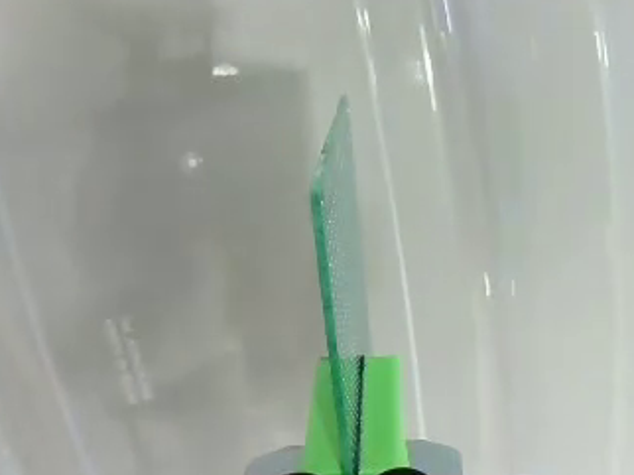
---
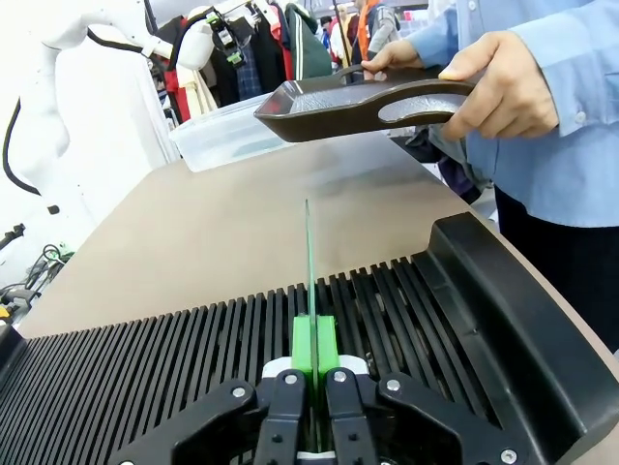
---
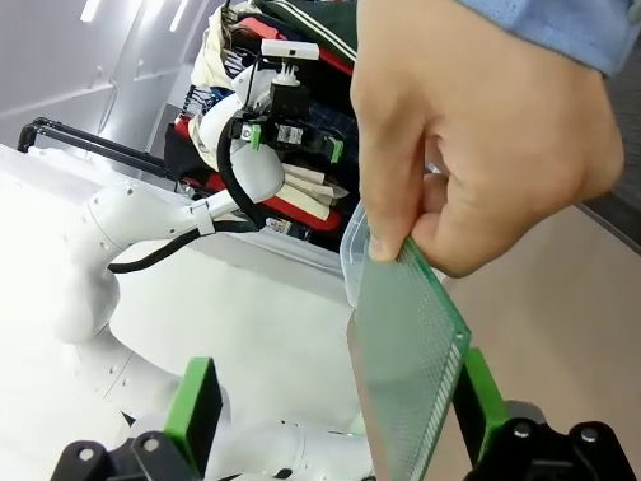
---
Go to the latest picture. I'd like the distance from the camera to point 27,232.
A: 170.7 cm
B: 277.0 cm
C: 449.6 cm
A
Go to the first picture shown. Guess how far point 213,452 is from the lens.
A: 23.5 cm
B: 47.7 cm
A
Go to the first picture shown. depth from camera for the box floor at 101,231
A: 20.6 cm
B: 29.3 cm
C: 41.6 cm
A
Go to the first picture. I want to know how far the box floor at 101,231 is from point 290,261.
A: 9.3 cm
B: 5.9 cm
B
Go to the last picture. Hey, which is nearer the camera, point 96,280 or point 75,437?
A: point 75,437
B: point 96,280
B
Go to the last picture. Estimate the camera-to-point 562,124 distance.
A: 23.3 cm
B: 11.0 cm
B
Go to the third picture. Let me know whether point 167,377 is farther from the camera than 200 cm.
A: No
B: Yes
A
